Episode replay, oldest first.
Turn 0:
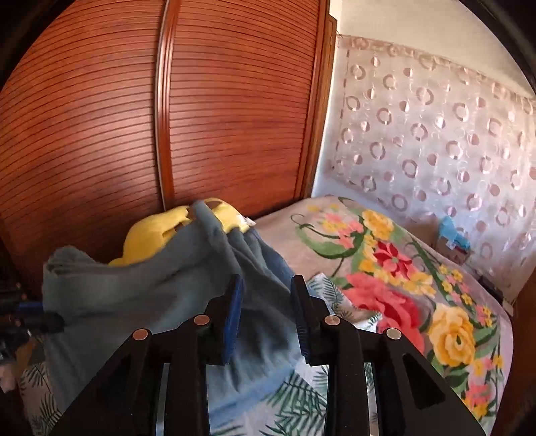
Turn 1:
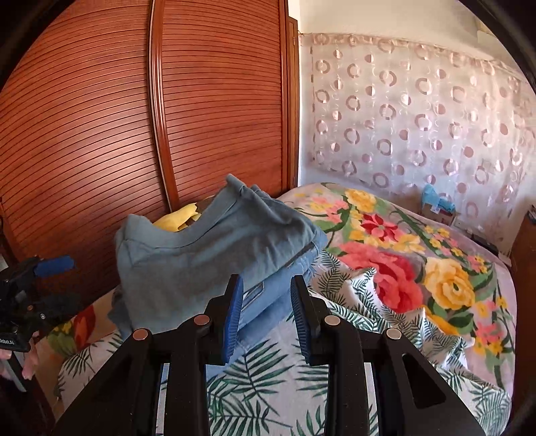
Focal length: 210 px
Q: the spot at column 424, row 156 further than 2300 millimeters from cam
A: no
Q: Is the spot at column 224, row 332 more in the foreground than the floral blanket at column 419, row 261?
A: yes
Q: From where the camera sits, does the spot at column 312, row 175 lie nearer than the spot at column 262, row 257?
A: no
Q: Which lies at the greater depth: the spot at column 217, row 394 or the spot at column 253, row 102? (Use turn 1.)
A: the spot at column 253, row 102
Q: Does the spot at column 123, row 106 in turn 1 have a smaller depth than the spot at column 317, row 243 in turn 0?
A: yes
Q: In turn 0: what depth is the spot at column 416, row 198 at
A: 1406 millimeters
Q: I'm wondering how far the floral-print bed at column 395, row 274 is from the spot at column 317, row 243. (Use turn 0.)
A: 354 millimeters
